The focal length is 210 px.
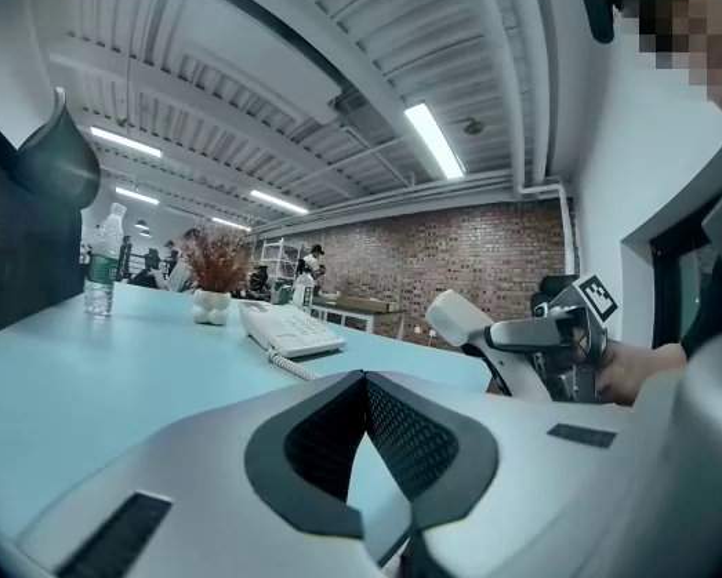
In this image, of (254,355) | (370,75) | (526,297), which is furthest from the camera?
(526,297)

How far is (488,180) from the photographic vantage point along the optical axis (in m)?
2.385

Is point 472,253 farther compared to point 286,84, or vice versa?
point 472,253

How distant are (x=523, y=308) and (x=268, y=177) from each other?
514.8 cm

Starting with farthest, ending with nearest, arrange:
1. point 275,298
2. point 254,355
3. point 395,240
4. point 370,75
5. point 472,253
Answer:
point 395,240
point 472,253
point 370,75
point 275,298
point 254,355

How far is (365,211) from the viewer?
4.074m

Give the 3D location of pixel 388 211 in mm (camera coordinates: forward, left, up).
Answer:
(3730, -518, 1460)

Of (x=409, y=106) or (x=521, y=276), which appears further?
(x=521, y=276)

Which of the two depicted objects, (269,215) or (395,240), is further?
(269,215)

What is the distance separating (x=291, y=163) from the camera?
2753 millimetres

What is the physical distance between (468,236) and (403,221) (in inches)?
49.46

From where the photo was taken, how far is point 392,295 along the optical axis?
12.340ft

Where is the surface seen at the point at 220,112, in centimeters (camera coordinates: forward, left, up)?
(172.1, 173.7, 207.0)

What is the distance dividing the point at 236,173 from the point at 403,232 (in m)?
3.517

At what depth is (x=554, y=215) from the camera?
2.187 m

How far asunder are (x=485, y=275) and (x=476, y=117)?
2168 mm

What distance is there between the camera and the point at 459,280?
3.067m

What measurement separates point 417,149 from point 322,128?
1.339m

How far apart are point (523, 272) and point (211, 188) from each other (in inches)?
255.43

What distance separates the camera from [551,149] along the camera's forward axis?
1638 mm

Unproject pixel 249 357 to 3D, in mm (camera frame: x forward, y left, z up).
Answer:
(328, 189, -120)

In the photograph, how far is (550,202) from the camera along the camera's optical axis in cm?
219.9

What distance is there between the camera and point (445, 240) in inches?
127.16
